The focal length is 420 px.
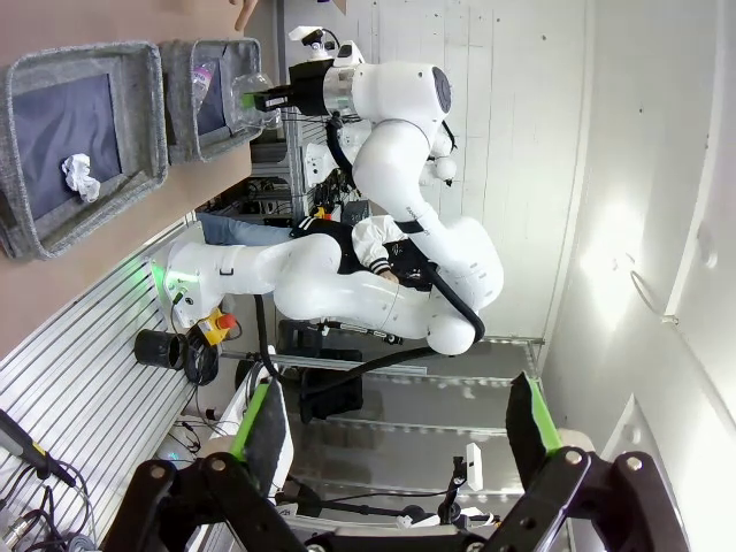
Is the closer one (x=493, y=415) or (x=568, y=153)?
(x=568, y=153)

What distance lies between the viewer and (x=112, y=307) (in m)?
0.72

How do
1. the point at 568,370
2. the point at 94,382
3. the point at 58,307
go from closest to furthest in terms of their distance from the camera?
the point at 58,307 → the point at 94,382 → the point at 568,370

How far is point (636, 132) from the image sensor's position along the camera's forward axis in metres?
2.29

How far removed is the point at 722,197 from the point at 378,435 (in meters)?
3.13

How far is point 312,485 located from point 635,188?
327.1 centimetres

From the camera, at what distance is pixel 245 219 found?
6.902ft

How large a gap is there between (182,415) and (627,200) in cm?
288.1

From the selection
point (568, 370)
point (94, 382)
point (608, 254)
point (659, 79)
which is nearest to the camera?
point (94, 382)

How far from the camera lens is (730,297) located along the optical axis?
4.528 ft

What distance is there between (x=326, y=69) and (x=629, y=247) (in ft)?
8.63

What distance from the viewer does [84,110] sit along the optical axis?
43.8 centimetres

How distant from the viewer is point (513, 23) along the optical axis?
2.75 meters

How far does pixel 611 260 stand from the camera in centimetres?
276.7

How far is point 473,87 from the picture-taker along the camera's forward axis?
3084 millimetres

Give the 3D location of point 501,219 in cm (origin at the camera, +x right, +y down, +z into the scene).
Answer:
(117.9, -57.6, 363.9)

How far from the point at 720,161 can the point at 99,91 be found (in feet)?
7.51

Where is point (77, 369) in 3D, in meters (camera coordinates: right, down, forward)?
(-0.541, 0.160, 0.621)

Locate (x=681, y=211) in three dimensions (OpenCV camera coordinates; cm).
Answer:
(170.1, -39.3, 182.5)

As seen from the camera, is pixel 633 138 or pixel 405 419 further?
pixel 405 419

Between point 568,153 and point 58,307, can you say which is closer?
point 58,307

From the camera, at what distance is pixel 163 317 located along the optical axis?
908 mm

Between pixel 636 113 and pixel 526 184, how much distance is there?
1305mm
